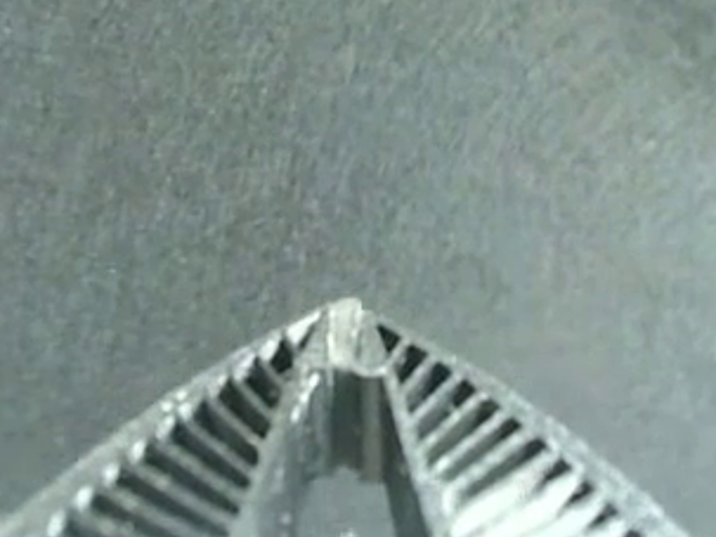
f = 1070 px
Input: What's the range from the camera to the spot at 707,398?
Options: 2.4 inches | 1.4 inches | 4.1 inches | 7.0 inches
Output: 7.0 inches
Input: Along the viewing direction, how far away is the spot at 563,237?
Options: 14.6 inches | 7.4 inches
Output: 7.4 inches
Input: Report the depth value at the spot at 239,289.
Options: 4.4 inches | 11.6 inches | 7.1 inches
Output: 7.1 inches
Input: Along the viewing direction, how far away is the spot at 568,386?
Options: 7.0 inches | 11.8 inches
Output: 7.0 inches
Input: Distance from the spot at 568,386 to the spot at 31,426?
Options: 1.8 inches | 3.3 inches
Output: 3.3 inches
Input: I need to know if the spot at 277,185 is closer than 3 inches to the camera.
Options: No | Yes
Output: No
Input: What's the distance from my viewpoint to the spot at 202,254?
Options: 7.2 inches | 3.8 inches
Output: 7.2 inches
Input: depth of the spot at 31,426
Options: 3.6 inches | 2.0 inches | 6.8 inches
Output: 6.8 inches
